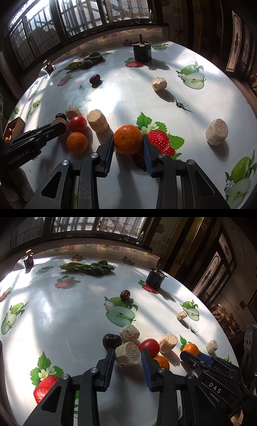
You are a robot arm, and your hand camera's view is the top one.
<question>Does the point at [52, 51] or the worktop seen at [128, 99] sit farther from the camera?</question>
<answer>The point at [52, 51]</answer>
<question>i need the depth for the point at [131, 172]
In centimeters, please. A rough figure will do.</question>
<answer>10 cm</answer>
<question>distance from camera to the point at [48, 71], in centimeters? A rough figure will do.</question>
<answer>48 cm</answer>
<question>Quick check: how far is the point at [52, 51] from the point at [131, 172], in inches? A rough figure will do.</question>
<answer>63 in</answer>
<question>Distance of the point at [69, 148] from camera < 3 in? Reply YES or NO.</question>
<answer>NO</answer>
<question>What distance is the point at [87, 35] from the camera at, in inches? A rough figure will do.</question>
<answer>34 in</answer>
